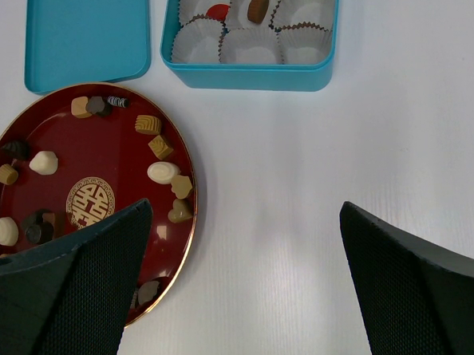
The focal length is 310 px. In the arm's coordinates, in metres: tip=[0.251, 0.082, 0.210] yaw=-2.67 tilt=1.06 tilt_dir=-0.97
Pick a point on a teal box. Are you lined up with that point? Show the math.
Teal box: pixel (238, 76)
Where the gripper would land if lowered straight down: (288, 217)
Gap right in the image ~ -0.047 m
Gap up in the image ~ 0.148 m
Image right, in the arm's axes = (cos(yaw), sin(yaw)) = (cos(-2.67), sin(-2.67)) = (-0.891, -0.454)
Image up, in the arm's axes = (-sin(yaw), cos(yaw)) = (0.454, -0.891)
Move = gap right * image right + gap up * image up = -0.047 * (-0.891, -0.454) + 0.148 * (0.454, -0.891) = (0.109, -0.111) m
Goal = tip + move = (0.251, 0.082) + (0.109, -0.111) = (0.360, -0.029) m
Length of the move = sqrt(0.109**2 + (-0.111)**2) = 0.156 m
Lined up (within 0.02 m)? 0.156 >= 0.02, so no
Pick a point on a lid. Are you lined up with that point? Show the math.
Lid: pixel (88, 27)
Where the gripper would land if lowered straight down: (288, 217)
Gap right in the image ~ -0.273 m
Gap up in the image ~ 0.260 m
Image right, in the arm's axes = (cos(yaw), sin(yaw)) = (cos(-2.67), sin(-2.67)) = (-0.891, -0.454)
Image up, in the arm's axes = (-sin(yaw), cos(yaw)) = (0.454, -0.891)
Move = gap right * image right + gap up * image up = -0.273 * (-0.891, -0.454) + 0.260 * (0.454, -0.891) = (0.361, -0.108) m
Goal = tip + move = (0.251, 0.082) + (0.361, -0.108) = (0.612, -0.026) m
Length of the move = sqrt(0.361**2 + (-0.108)**2) = 0.377 m
Lined up (within 0.02 m)? 0.377 >= 0.02, so no
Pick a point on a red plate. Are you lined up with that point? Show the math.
Red plate: pixel (95, 147)
Where the gripper would land if lowered straight down: (288, 217)
Gap right in the image ~ -0.244 m
Gap up in the image ~ 0.089 m
Image right, in the arm's axes = (cos(yaw), sin(yaw)) = (cos(-2.67), sin(-2.67)) = (-0.891, -0.454)
Image up, in the arm's axes = (-sin(yaw), cos(yaw)) = (0.454, -0.891)
Move = gap right * image right + gap up * image up = -0.244 * (-0.891, -0.454) + 0.089 * (0.454, -0.891) = (0.258, 0.031) m
Goal = tip + move = (0.251, 0.082) + (0.258, 0.031) = (0.509, 0.113) m
Length of the move = sqrt(0.258**2 + 0.031**2) = 0.260 m
Lined up (within 0.02 m)? 0.260 >= 0.02, so no
